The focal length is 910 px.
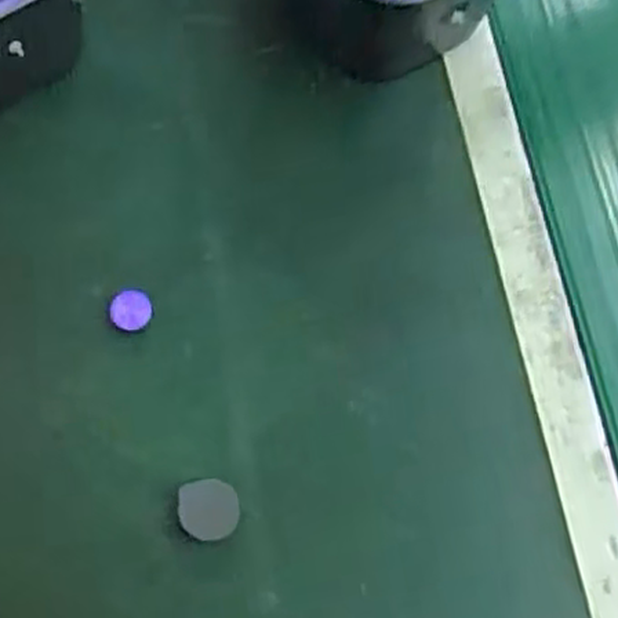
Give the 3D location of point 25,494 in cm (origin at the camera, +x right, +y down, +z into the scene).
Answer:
(-17.3, 11.4, 53.5)

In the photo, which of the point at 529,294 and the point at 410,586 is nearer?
the point at 410,586

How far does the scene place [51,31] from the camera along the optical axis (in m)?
0.559

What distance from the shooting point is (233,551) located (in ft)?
1.755

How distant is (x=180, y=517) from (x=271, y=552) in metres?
0.059

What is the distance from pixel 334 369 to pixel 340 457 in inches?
2.25

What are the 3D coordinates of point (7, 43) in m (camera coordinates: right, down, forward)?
(-0.185, -0.163, 0.552)

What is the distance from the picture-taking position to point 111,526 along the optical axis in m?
0.532

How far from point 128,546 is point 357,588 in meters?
0.140

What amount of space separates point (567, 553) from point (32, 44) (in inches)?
18.02

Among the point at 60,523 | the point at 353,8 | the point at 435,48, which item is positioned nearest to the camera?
the point at 60,523

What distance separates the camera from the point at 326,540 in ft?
1.789

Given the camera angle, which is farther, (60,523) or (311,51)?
(311,51)

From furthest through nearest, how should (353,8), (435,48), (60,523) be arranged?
(435,48)
(353,8)
(60,523)

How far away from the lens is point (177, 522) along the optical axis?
0.532m

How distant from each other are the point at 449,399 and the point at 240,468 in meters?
0.139

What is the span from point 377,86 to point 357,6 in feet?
0.255

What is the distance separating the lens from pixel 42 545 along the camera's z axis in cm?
52.5

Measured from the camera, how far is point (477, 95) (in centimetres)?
65.9

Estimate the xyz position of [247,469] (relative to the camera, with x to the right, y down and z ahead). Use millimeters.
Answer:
(-38, 99, 548)

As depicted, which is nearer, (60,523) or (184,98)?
(60,523)

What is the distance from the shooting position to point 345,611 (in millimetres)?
535

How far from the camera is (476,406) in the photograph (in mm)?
578
